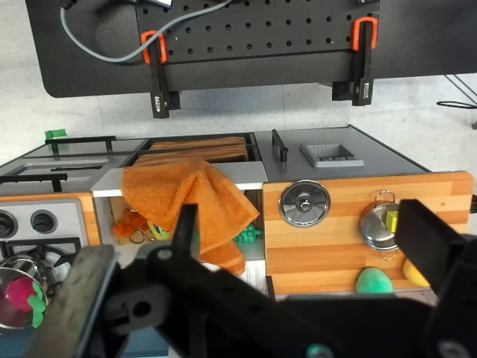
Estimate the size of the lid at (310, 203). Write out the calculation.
Physical span ~ 10.2 cm
Opposite edges: (278, 203), (330, 203)
Apparent span = 330 - 278 = 52 px
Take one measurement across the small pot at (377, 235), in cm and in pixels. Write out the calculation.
Physical span ~ 12.5 cm
Opposite edges: (378, 250), (379, 192)
Apparent span = sqrt((379 - 378)**2 + (250 - 192)**2) = 58 px
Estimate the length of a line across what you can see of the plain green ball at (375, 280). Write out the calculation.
Physical span ~ 6.9 cm
Opposite edges: (357, 280), (390, 280)
Apparent span = 390 - 357 = 33 px
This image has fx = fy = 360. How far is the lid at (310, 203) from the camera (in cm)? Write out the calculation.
Distance = focal length * physical span / apparent span = 360 * 10.2 / 52 = 70.6 cm
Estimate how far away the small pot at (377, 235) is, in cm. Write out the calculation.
Distance = focal length * physical span / apparent span = 360 * 12.5 / 58 = 77.6 cm
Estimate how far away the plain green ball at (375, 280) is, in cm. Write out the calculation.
Distance = focal length * physical span / apparent span = 360 * 6.9 / 33 = 75.3 cm
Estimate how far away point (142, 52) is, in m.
0.605
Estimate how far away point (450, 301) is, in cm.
8.5
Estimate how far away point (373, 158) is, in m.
0.905
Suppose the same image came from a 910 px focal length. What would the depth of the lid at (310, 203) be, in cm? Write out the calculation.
Distance = focal length * physical span / apparent span = 910 * 10.2 / 52 = 178.5 cm
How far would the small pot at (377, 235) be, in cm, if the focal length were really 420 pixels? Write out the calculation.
Distance = focal length * physical span / apparent span = 420 * 12.5 / 58 = 90.5 cm
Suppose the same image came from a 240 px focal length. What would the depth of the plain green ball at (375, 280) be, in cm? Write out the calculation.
Distance = focal length * physical span / apparent span = 240 * 6.9 / 33 = 50.2 cm
